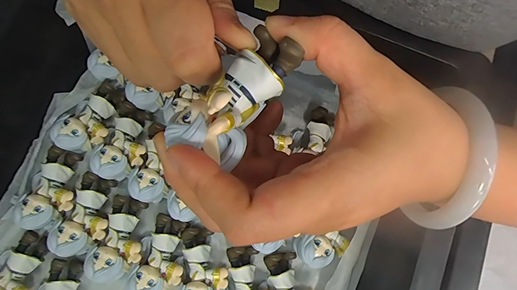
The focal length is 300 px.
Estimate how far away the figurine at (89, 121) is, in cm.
24.7
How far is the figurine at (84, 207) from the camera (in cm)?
23.1
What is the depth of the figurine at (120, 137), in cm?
24.5
